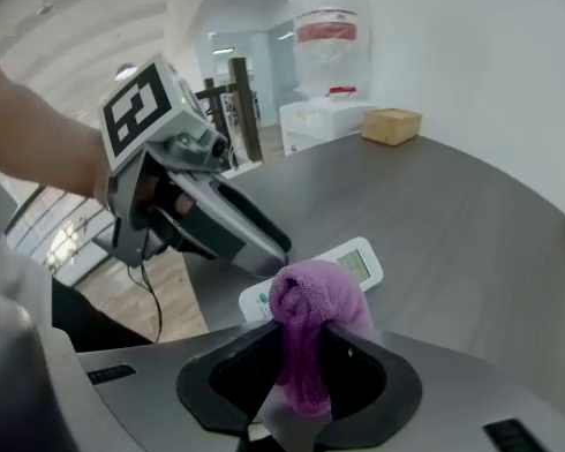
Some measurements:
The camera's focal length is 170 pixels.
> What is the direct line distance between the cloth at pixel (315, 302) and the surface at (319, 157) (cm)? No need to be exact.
approximately 38 centimeters
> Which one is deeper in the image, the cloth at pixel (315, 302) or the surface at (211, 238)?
the surface at (211, 238)
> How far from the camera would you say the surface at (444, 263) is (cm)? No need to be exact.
approximately 15 centimeters
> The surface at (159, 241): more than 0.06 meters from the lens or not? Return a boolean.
true
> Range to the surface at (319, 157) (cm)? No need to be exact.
approximately 40 centimeters
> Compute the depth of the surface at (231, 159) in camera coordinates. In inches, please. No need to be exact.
approximately 77 inches
